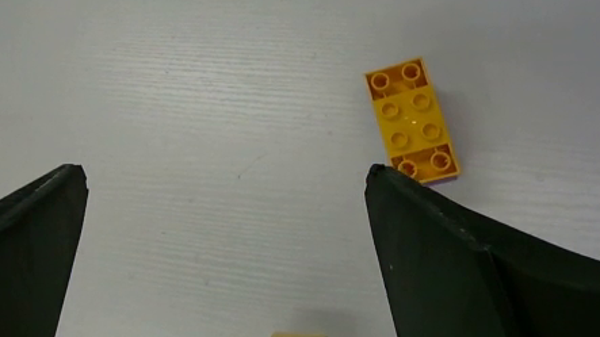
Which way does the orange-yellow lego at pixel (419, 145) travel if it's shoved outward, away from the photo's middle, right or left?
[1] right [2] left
[1] right
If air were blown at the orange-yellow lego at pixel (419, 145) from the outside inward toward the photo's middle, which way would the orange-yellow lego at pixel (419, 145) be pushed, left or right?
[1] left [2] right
[1] left
